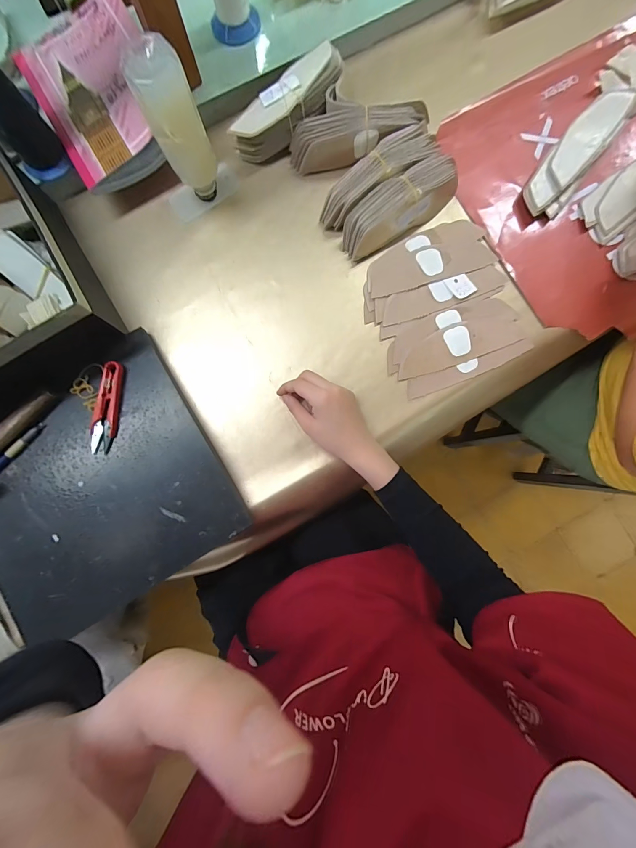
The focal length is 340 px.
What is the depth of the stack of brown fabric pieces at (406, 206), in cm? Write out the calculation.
Edge pixels: (342, 242), (457, 171)
Physical span ~ 18.2 cm
Span in pixels = sqrt((457 - 342)**2 + (242 - 171)**2) = 135 px
Distance = focal length * physical span / span in pixels = 340 * 18.2 / 135 = 45.8 cm
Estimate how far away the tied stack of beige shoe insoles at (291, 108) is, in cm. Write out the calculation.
Edge pixels: (338, 51), (239, 155)
Physical span ~ 20.0 cm
Span in pixels = sqrt((338 - 239)**2 + (155 - 51)**2) = 144 px
Distance = focal length * physical span / span in pixels = 340 * 20.0 / 144 = 47.2 cm
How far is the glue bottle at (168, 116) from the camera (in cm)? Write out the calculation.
Edge pixels: (137, 39), (216, 197)
Physical span ~ 21.2 cm
Span in pixels = sqrt((216 - 137)**2 + (197 - 39)**2) = 177 px
Distance = focal length * physical span / span in pixels = 340 * 21.2 / 177 = 40.7 cm
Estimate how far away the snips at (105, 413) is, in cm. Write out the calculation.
Edge pixels: (109, 361), (98, 454)
Physical span ~ 12.0 cm
Span in pixels = sqrt((109 - 98)**2 + (454 - 361)**2) = 94 px
Distance = focal length * physical span / span in pixels = 340 * 12.0 / 94 = 43.4 cm
